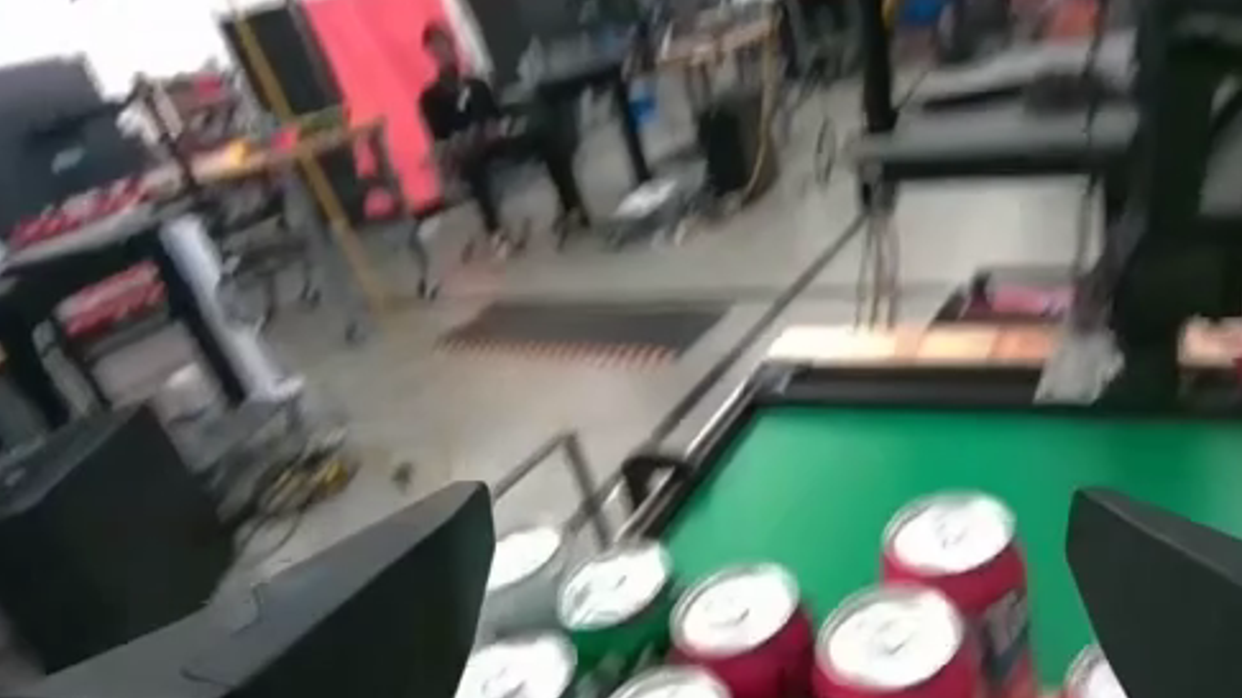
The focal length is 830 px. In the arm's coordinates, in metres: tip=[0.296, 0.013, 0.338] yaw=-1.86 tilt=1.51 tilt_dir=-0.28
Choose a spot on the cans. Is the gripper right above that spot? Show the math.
Cans: pixel (752, 676)
Where the gripper would land: below the image
Error right in the image ≈ -0.029 m
Error up in the image ≈ 0.168 m
Image right, in the arm's axes = (cos(yaw), sin(yaw)) = (cos(-1.86), sin(-1.86)) = (-0.285, -0.958)
Image up, in the arm's axes = (-sin(yaw), cos(yaw)) = (0.958, -0.285)
Move = error right × image right + error up × image up = -0.029 × (-0.285, -0.958) + 0.168 × (0.958, -0.285) = (0.169, -0.020) m
New position = tip + move = (0.296, 0.013) + (0.169, -0.020) = (0.465, -0.007) m
Distance to move = √(0.169² + (-0.020)²) = 0.170 m
Lined up (within 0.02 m)? 0.170 ≥ 0.02, so no
